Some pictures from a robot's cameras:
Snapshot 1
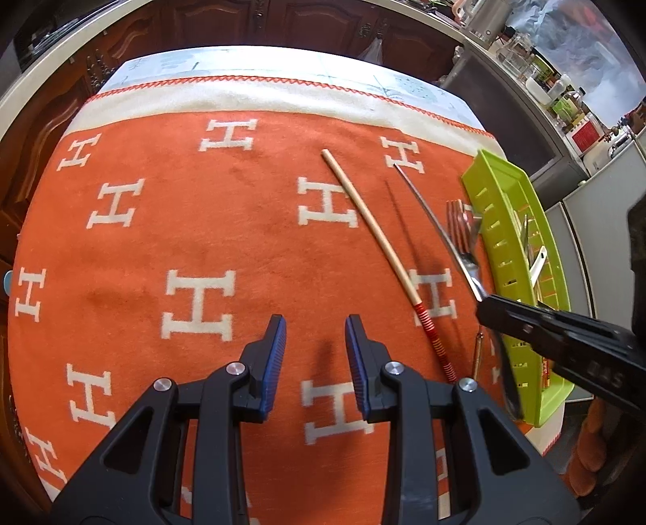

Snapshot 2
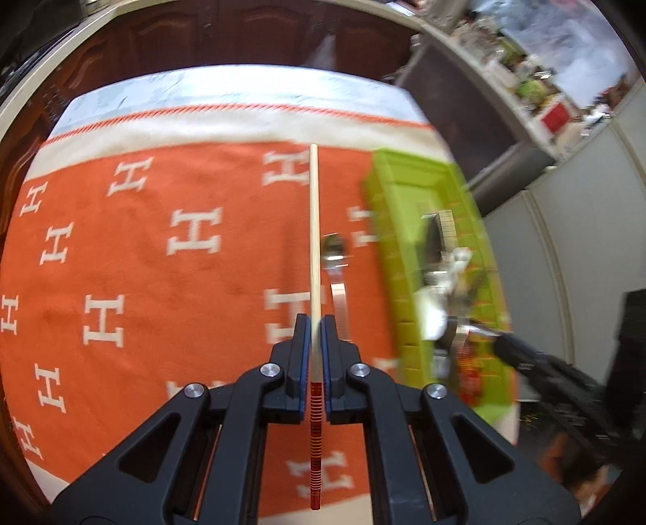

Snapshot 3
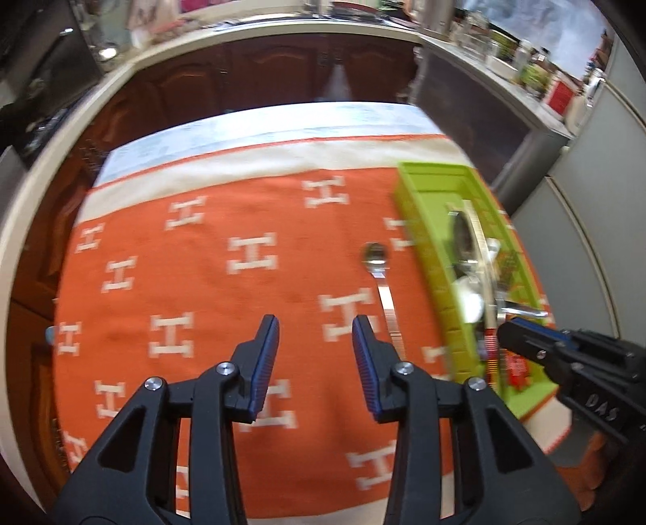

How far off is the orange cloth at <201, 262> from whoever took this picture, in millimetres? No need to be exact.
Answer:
241
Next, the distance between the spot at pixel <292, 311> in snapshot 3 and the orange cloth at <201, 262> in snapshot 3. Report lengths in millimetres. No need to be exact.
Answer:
109
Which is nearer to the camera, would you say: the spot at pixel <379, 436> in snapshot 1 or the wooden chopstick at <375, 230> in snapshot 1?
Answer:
spot at pixel <379, 436> in snapshot 1
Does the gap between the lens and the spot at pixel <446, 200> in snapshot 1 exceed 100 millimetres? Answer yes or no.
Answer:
Yes
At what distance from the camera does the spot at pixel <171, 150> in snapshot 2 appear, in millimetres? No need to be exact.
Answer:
222
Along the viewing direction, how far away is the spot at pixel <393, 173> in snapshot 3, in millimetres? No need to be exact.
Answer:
317
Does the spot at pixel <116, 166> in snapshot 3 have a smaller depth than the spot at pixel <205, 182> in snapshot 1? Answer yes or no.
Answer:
No
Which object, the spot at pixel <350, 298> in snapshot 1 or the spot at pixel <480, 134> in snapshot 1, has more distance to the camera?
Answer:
spot at pixel <480, 134> in snapshot 1
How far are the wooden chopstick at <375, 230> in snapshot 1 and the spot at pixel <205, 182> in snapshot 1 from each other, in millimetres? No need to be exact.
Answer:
136
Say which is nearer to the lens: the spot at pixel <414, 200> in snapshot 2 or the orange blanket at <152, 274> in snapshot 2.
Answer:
orange blanket at <152, 274> in snapshot 2
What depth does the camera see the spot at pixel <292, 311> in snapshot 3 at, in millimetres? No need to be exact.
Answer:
222
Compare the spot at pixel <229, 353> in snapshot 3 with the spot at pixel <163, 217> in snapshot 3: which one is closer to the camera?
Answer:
spot at pixel <229, 353> in snapshot 3
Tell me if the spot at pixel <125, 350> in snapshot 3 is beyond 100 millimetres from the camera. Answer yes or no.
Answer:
Yes
